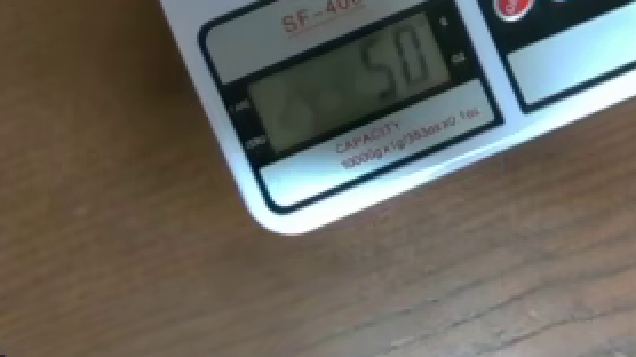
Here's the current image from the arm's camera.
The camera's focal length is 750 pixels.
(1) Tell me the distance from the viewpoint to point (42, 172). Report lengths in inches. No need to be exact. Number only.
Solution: 9
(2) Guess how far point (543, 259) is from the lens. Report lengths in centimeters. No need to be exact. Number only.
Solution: 21
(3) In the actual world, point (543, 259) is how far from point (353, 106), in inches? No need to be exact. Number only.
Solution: 3
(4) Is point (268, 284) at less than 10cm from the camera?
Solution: No.
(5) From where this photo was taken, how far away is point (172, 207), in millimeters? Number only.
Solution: 220
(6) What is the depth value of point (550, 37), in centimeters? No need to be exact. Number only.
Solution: 19
